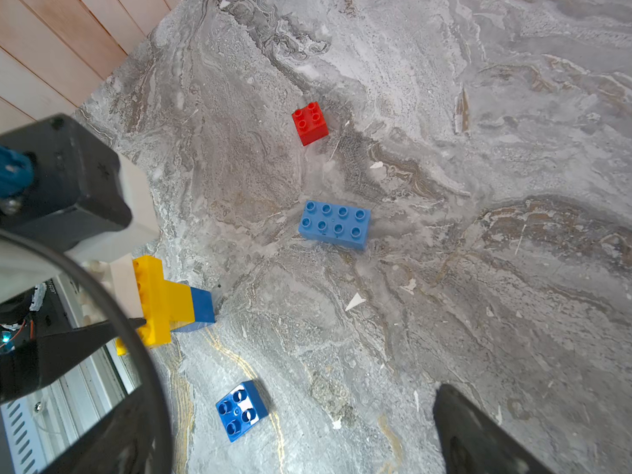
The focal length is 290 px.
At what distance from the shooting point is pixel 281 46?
404 millimetres

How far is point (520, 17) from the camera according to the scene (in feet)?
1.072

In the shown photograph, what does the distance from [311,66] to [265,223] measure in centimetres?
20.8

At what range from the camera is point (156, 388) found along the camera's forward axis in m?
0.095

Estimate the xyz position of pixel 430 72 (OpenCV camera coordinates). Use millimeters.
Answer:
(126, -171, 332)

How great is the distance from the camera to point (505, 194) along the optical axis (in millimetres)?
273

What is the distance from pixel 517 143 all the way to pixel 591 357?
17.5 centimetres

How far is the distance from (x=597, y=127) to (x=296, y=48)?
13.26 inches

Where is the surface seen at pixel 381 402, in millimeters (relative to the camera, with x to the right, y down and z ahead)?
(52, 127, 242)

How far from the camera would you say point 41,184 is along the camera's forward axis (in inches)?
3.41

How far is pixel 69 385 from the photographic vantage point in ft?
1.023

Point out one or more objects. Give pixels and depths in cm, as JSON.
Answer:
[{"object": "small blue square turned studs-down", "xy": [241, 411], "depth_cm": 24.6}, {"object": "yellow block", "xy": [167, 301], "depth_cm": 22.5}, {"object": "long blue brick", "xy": [334, 224], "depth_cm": 27.6}, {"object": "red square", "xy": [309, 121], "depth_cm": 32.5}]

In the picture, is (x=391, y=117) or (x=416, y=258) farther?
(x=391, y=117)

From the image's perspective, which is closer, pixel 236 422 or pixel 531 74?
pixel 236 422

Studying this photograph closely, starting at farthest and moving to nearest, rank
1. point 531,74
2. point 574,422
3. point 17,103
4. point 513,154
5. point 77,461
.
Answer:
point 17,103, point 531,74, point 513,154, point 574,422, point 77,461

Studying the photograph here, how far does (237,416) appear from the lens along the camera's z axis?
246mm

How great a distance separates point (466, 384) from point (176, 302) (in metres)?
0.241

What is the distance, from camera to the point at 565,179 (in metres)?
0.265
